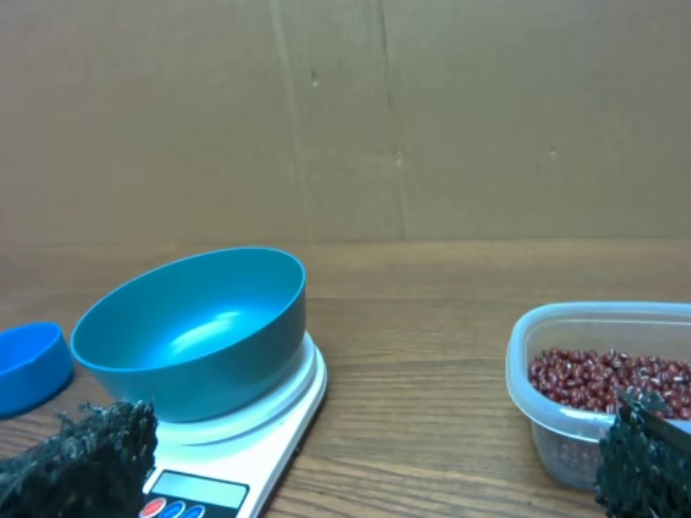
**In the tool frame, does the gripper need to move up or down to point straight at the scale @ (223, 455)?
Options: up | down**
down

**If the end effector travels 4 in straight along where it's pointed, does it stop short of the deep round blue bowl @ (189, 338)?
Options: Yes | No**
Yes

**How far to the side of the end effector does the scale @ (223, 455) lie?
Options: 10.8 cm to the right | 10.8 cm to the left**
10.8 cm to the left

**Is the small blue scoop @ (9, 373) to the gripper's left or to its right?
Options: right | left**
left

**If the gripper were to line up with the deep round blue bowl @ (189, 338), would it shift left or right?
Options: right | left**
left

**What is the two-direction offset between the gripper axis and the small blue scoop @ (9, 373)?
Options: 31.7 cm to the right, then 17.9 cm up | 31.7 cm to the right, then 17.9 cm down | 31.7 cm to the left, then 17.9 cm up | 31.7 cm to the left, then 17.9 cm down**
31.7 cm to the left, then 17.9 cm down

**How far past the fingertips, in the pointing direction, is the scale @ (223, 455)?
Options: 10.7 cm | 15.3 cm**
15.3 cm

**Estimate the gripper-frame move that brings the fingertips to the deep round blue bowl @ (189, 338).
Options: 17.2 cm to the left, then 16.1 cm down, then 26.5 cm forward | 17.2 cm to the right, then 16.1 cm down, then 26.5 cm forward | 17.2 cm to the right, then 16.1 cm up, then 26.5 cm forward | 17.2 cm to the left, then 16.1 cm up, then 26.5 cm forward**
17.2 cm to the left, then 16.1 cm down, then 26.5 cm forward

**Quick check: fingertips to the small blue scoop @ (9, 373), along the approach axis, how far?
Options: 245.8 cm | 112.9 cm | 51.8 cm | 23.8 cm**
23.8 cm

